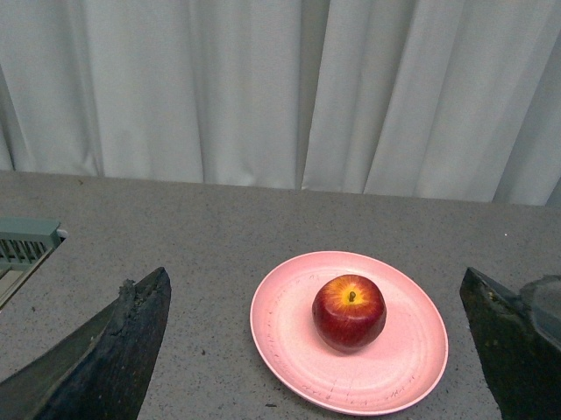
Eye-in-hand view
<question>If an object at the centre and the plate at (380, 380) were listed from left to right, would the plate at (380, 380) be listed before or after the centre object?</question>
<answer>after</answer>
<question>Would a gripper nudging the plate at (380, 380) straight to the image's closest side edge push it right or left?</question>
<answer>right</answer>
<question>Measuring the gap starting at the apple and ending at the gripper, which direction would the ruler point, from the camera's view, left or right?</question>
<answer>left</answer>
